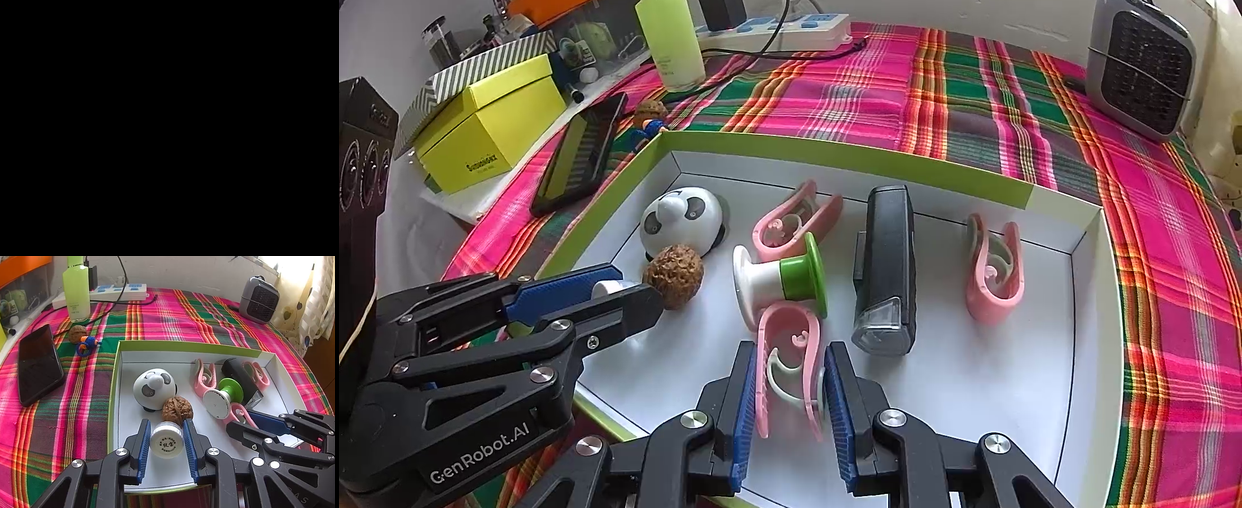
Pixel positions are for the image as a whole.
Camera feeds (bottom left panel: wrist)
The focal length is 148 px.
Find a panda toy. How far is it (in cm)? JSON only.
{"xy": [154, 388], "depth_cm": 13.9}
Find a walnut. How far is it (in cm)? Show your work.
Pixel: (177, 408)
Endpoints: (163, 405), (193, 416)
Size in the image = sqrt((193 - 163)^2 + (416 - 405)^2) = 32 px
Physical size: about 2.9 cm
Depth = focal length * physical size / size in the image = 148 * 2.9 / 32 = 13.4 cm
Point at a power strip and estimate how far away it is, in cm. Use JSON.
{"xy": [118, 291], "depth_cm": 28.4}
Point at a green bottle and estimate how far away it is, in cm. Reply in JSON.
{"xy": [75, 285], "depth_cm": 17.5}
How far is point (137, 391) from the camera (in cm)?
13.8
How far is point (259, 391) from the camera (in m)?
0.147
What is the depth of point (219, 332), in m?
0.260
